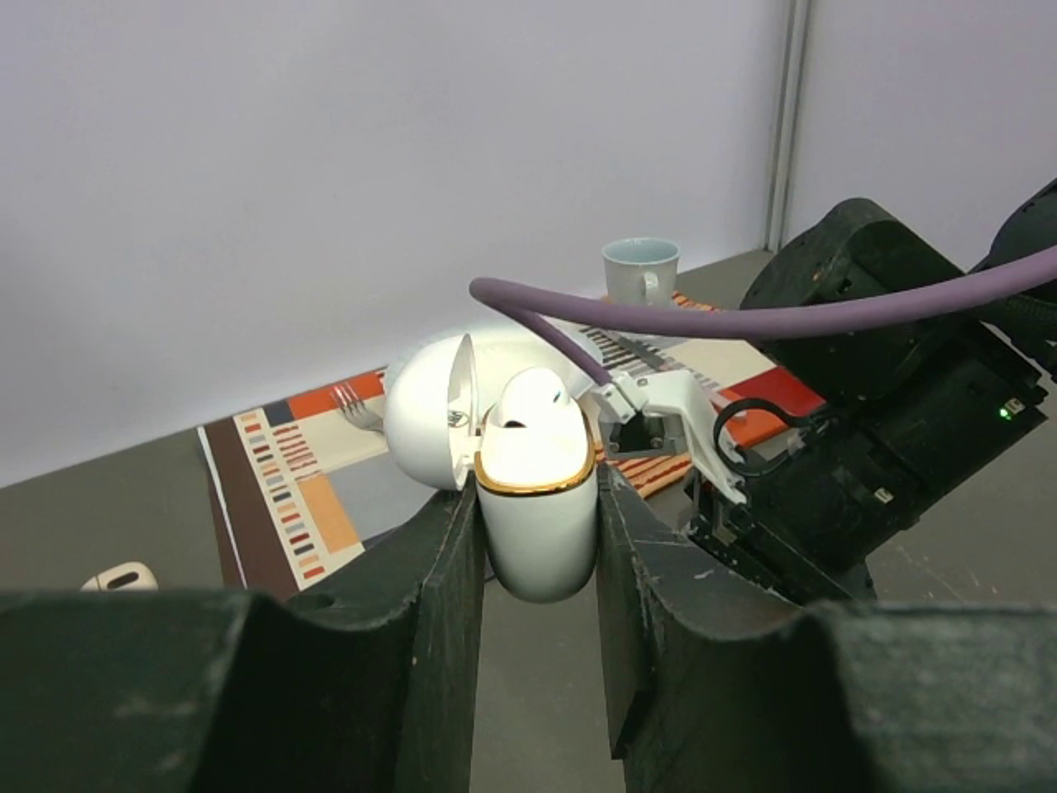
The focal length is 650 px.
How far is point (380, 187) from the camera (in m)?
0.677
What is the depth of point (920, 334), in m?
0.231
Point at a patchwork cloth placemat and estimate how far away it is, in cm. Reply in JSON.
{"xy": [309, 488], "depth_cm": 53.8}
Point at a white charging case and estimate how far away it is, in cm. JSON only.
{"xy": [534, 470], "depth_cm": 11.3}
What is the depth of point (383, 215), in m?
0.690
